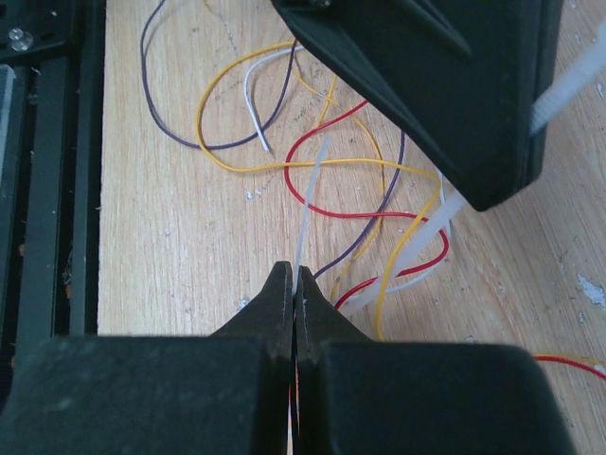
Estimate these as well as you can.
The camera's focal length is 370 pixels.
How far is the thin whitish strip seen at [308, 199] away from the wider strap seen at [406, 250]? approx. 6 centimetres
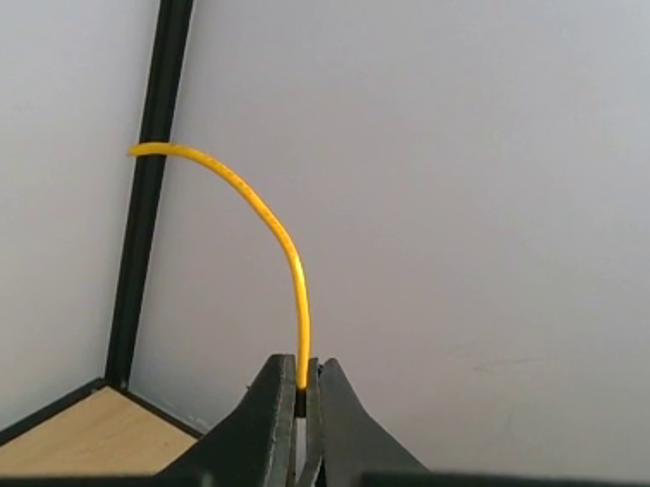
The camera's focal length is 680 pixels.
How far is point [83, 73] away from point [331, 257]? approx. 36 centimetres
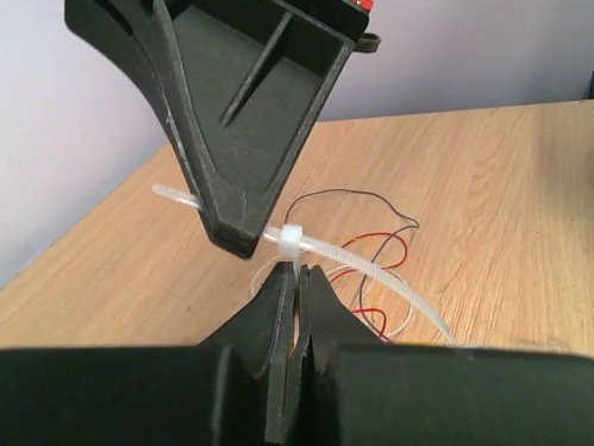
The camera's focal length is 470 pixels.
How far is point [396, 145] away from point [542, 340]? approx. 35 centimetres
